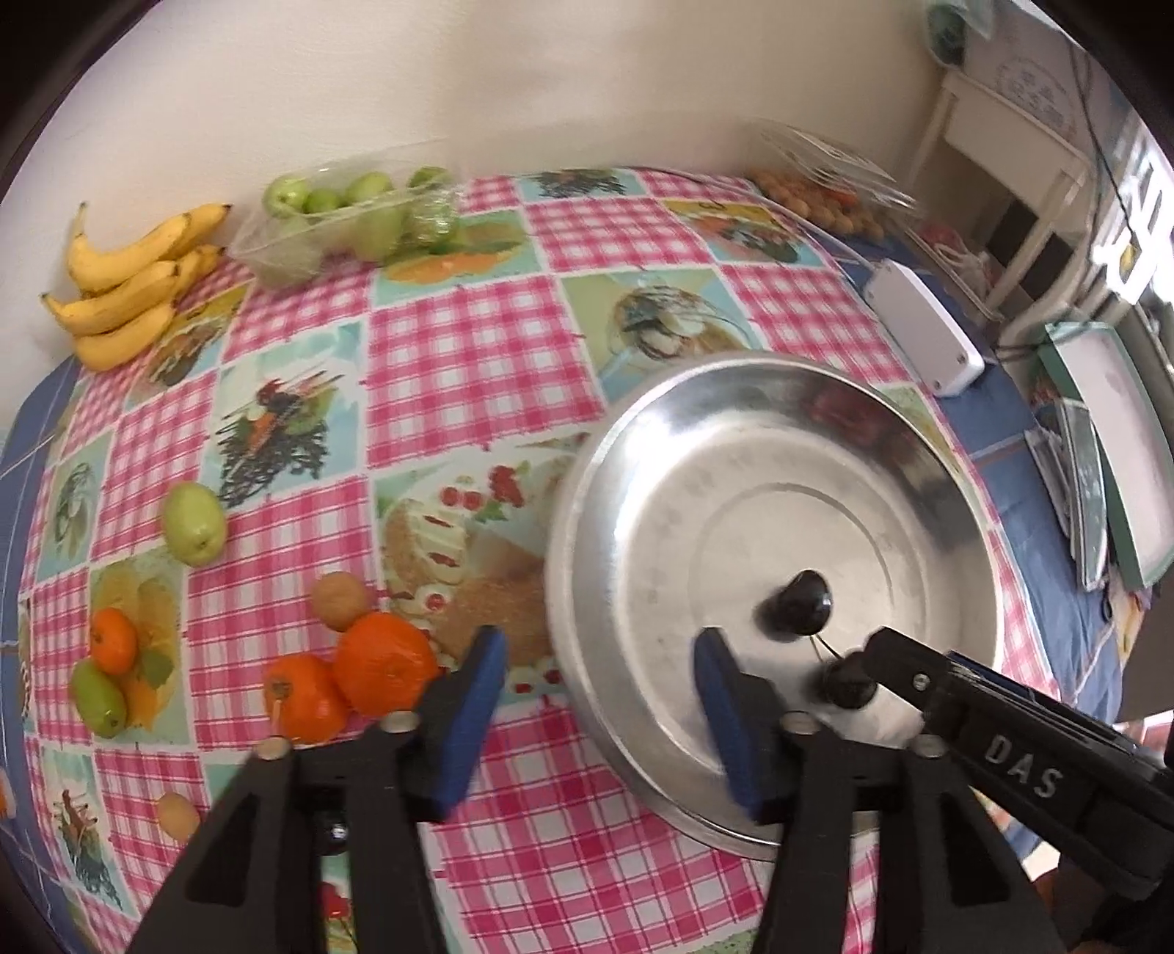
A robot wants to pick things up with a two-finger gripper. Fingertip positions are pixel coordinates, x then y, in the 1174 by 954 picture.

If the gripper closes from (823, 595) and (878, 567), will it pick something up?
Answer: No

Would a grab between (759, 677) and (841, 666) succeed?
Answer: No

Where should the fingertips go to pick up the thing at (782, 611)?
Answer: [[748, 624], [835, 589]]

